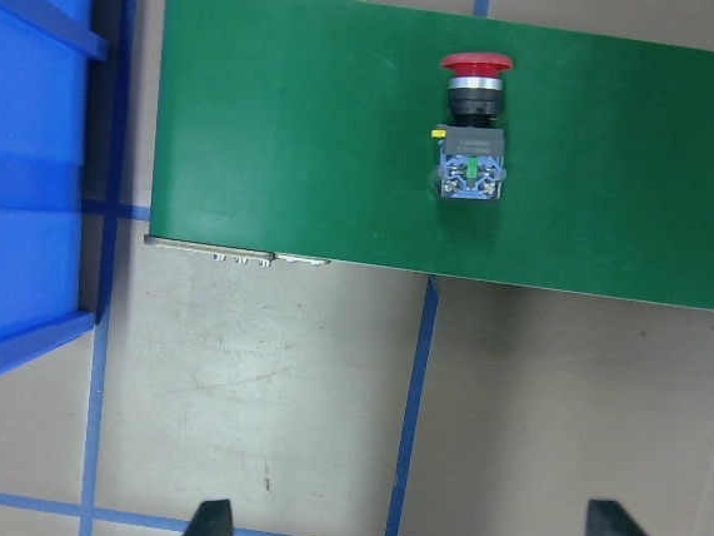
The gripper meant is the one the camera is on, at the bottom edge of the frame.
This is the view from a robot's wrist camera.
### Check: the red-capped button near (468, 63) lies to the left of the end effector? (Y/N)
N

### Given the gripper's current pointing direction, how far ahead of the fingertips is the red-capped button near (468, 63)? (in centimeters)
18.6

### How much higher or lower than the tool line is the red-capped button near (468, 63), as seen by the wrist camera? (in centimeters) Positive means up.
+17.2

